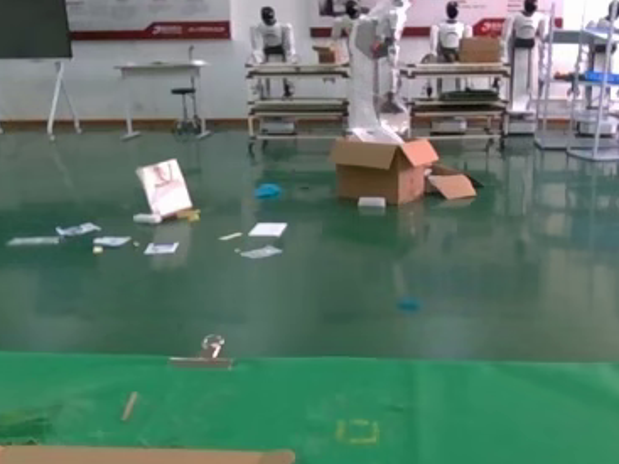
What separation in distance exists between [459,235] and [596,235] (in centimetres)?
82.7

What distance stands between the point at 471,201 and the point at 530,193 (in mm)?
523

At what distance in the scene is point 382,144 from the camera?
419.2 centimetres

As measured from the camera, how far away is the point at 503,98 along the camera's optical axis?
674.7cm

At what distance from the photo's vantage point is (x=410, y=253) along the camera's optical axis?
356.8cm

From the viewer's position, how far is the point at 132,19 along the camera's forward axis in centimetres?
734.6

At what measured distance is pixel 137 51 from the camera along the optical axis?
7428 mm

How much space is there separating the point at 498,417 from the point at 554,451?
0.236ft

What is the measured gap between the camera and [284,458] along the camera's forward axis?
1.898 feet

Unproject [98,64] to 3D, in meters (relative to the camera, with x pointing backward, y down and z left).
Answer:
(-7.470, -1.809, 2.264)

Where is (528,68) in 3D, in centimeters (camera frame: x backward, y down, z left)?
(-668.3, -169.8, -227.5)

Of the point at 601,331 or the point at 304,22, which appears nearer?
the point at 601,331

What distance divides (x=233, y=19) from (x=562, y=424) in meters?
7.218

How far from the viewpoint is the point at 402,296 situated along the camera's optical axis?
9.953 feet

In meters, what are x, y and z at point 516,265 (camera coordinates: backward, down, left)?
(-3.368, 0.177, -1.087)

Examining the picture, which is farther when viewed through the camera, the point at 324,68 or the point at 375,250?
the point at 324,68

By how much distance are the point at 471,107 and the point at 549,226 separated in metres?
2.816

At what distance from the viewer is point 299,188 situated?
502.7cm

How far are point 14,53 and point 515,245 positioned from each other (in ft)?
19.509

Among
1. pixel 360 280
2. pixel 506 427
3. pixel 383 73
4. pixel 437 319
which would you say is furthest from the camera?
pixel 383 73

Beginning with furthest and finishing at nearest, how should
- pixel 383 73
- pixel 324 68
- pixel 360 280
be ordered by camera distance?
1. pixel 324 68
2. pixel 383 73
3. pixel 360 280

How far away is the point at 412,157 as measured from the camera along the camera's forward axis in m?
4.202
